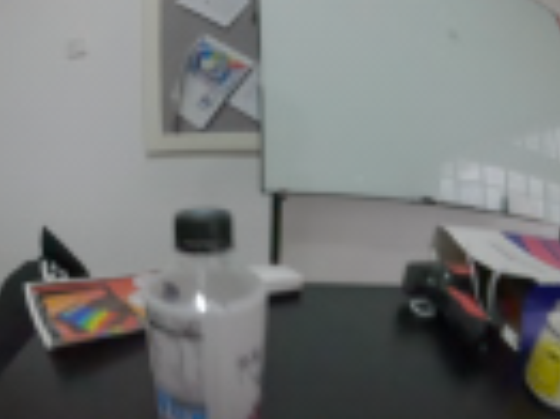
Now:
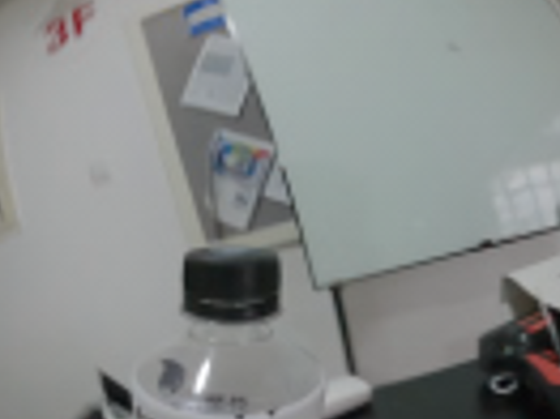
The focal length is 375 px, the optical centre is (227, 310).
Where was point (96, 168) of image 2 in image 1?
[74, 44]
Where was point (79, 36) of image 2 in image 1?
out of view
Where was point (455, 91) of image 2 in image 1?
[441, 70]
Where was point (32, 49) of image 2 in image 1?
out of view
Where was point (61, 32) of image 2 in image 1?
out of view
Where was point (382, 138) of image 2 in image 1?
[360, 84]
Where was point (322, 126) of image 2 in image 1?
[309, 56]
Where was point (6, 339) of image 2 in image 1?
out of view
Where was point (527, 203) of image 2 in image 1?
[476, 182]
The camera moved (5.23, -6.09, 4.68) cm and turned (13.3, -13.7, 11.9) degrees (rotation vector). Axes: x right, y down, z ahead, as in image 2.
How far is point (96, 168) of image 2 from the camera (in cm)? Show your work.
Match in image 1: (74, 44)
Lens distortion: too large to triangulate
Depth ≈ 128.2 cm
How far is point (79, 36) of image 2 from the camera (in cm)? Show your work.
Match in image 1: out of view, so can't triangulate
Depth ≈ 114.7 cm
